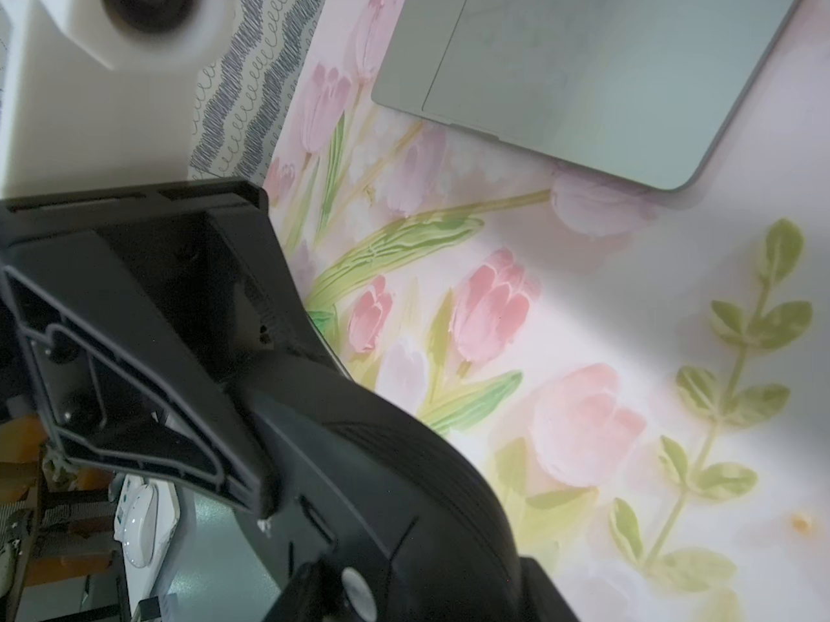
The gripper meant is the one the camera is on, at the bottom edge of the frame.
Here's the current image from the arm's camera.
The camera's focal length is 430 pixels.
The gap from the gripper tips to the silver laptop at pixel 597,62 is around 10.8 inches.
